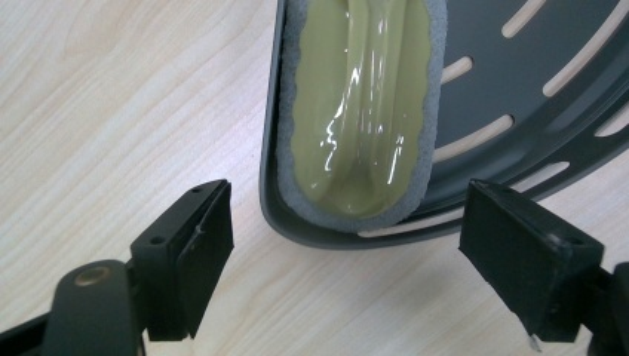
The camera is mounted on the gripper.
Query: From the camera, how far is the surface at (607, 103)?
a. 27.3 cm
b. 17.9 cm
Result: b. 17.9 cm
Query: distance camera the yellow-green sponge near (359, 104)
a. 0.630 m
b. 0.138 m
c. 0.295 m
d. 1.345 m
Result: b. 0.138 m
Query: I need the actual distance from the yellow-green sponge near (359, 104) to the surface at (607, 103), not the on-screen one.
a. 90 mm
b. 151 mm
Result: b. 151 mm
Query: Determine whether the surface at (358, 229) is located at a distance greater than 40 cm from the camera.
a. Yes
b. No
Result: b. No
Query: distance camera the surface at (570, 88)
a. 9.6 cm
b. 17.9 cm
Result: b. 17.9 cm
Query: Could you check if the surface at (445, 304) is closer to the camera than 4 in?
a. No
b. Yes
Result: a. No
